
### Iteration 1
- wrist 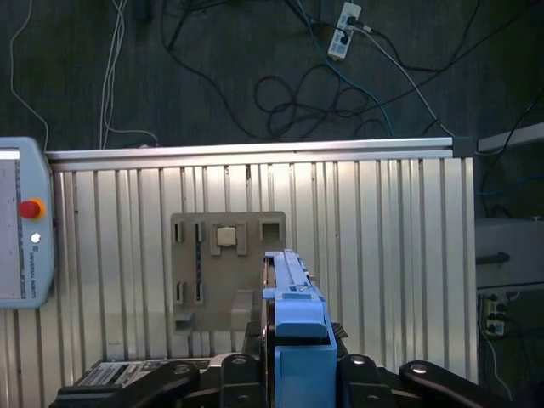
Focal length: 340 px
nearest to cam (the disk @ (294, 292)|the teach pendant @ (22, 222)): the disk
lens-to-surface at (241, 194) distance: 24.2 inches

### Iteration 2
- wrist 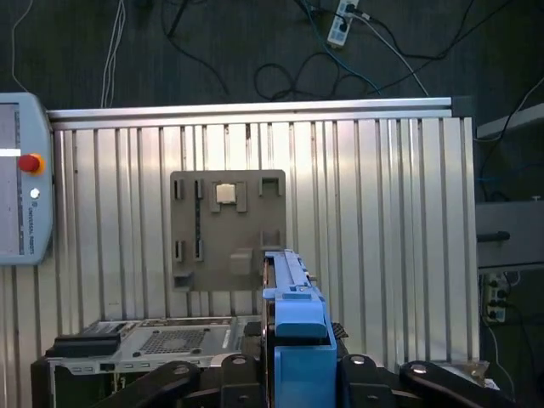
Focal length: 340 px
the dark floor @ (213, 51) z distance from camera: 57.1 inches

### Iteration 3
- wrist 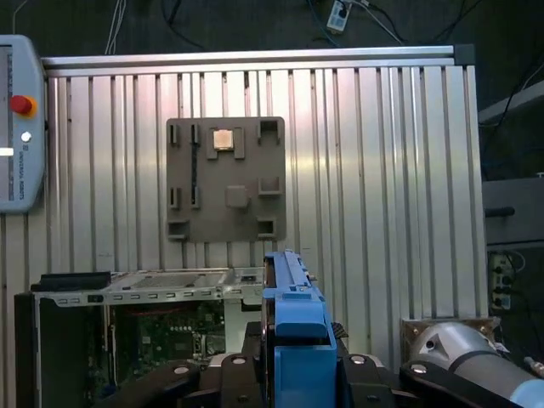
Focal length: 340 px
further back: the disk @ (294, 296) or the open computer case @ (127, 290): the open computer case
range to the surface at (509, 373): 17.3 inches
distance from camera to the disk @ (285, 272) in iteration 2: 6.7 inches
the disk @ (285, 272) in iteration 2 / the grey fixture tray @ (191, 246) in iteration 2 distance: 18.1 inches
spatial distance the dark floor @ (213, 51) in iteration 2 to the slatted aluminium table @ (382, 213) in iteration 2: 46.2 inches
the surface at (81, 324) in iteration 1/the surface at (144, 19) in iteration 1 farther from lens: the surface at (144, 19) in iteration 1
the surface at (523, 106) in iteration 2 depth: 57.7 inches
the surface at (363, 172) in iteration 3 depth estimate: 23.6 inches
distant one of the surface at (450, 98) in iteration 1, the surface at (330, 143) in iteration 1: the surface at (450, 98) in iteration 1
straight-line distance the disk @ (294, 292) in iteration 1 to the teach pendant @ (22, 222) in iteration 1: 24.3 inches
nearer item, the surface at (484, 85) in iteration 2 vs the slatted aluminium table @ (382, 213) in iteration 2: the slatted aluminium table @ (382, 213) in iteration 2
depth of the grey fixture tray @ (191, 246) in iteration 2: 23.8 inches
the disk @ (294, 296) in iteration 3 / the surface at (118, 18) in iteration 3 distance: 67.6 inches
